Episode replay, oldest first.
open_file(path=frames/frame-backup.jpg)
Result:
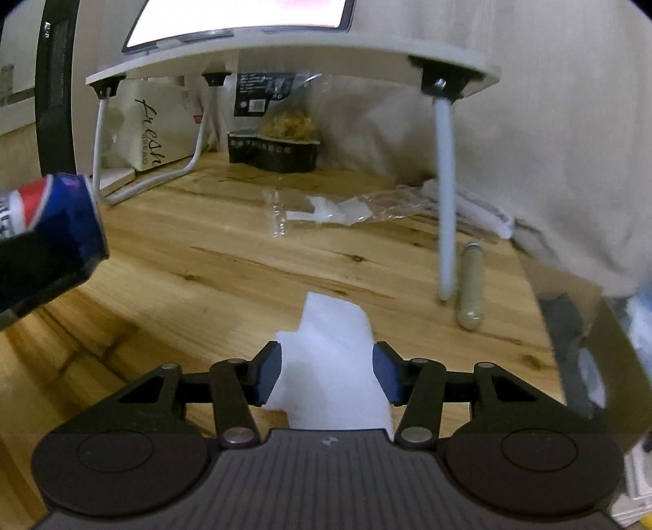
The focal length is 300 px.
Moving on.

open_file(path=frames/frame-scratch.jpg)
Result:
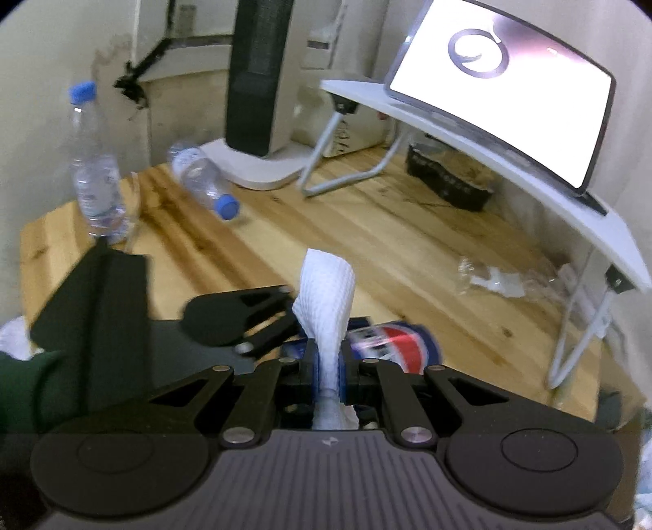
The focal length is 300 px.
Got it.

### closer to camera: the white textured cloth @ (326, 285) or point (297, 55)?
white textured cloth @ (326, 285)

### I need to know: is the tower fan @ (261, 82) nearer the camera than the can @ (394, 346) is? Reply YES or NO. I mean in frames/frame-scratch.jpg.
NO

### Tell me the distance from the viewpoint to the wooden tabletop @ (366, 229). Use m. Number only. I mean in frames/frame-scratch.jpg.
0.464

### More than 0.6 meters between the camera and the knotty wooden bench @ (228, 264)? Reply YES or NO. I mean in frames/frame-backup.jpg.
NO

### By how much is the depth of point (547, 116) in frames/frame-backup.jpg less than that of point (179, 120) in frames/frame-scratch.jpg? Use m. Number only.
0.152

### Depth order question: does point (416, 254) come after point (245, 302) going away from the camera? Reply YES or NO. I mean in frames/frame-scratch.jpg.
YES

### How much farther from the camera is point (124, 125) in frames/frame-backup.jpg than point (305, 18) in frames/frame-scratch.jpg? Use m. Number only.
0.083

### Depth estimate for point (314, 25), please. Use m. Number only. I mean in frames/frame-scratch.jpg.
0.560

